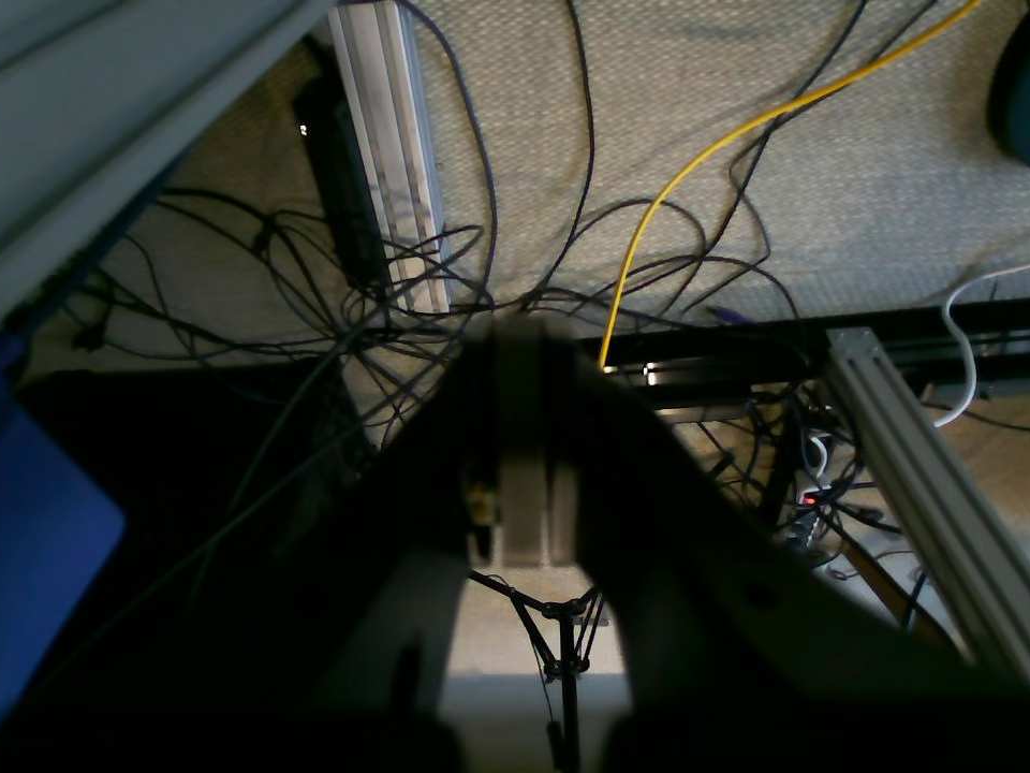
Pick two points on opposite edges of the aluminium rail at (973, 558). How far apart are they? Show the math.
Actual size ≈ 8.7 cm
Edges: (933, 584), (1011, 535)
Size in the image = √((1011 - 933)² + (584 - 535)²) = 92 px
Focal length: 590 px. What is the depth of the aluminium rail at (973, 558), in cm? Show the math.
Distance = focal length × actual size / size in the image = 590 × 8.7 / 92 = 55.8 cm
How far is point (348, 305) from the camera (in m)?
0.76
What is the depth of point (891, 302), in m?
0.76
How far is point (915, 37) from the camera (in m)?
0.55
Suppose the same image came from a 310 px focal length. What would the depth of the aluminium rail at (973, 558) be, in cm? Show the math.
Distance = focal length × actual size / size in the image = 310 × 8.7 / 92 = 29.3 cm
